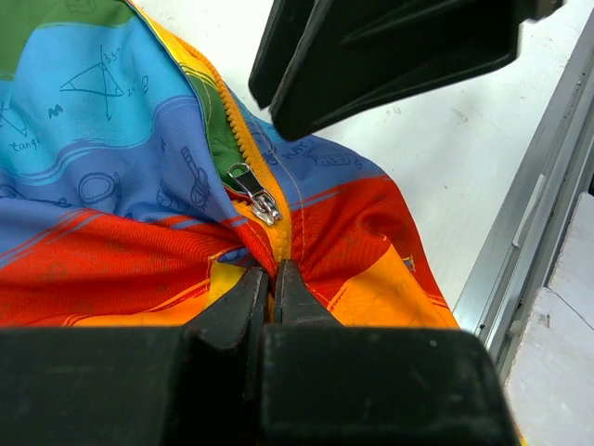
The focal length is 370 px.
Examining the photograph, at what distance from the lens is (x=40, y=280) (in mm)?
137

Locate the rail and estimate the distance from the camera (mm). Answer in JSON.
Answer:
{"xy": [524, 232], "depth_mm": 253}

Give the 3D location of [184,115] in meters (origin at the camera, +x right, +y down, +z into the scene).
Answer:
(-0.040, -0.042, 0.138)

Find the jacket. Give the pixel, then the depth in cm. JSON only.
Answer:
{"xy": [111, 167], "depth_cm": 15.1}

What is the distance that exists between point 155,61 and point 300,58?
74 millimetres

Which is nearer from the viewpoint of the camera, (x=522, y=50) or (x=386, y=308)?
(x=386, y=308)

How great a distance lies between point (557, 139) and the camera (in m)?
0.29

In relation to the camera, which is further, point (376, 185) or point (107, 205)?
point (376, 185)

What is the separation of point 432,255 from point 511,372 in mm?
81

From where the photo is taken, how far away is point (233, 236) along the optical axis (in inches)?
5.57

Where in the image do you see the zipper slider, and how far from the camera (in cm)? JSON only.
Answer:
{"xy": [257, 197], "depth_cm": 13.9}

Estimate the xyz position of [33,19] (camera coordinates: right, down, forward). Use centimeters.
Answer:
(-11.7, -9.5, 16.5)

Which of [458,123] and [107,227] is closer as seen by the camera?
[107,227]

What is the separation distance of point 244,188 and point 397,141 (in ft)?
0.53

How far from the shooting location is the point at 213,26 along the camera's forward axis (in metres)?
0.27

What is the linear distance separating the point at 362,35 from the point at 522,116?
0.25 meters

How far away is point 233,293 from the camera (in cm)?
10.5

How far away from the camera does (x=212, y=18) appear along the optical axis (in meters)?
0.28

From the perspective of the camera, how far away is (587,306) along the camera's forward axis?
0.24 metres

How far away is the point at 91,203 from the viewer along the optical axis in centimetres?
14.6
